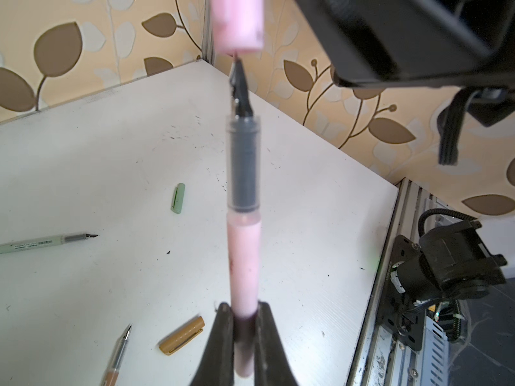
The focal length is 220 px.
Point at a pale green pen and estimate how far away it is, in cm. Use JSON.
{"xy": [55, 240], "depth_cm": 30.2}
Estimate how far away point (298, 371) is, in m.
0.283
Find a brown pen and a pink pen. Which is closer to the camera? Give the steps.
Brown pen: pixel (117, 359), depth: about 24.8 cm
Pink pen: pixel (239, 162), depth: about 6.7 cm
Compare the depths: 6.7 < 24.8
Closer to the camera: pink pen
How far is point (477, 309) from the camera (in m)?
0.388
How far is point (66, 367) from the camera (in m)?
0.237
